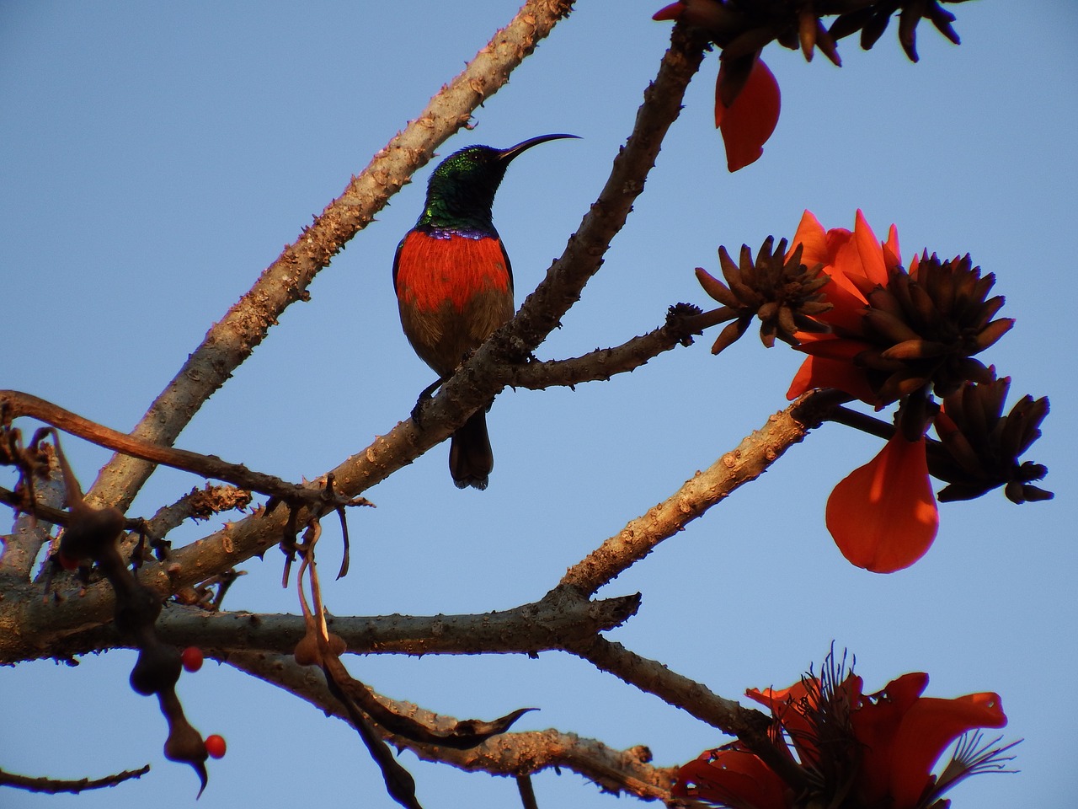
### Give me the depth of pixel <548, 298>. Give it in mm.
That's 245 mm.

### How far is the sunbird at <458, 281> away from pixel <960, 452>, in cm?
approx 30.5 cm

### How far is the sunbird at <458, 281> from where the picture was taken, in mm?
Approximately 481 mm.

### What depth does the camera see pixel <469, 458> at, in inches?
Looks like 19.9 in.

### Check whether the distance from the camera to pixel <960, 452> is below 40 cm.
yep

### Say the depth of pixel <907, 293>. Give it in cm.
Around 18.8 cm.

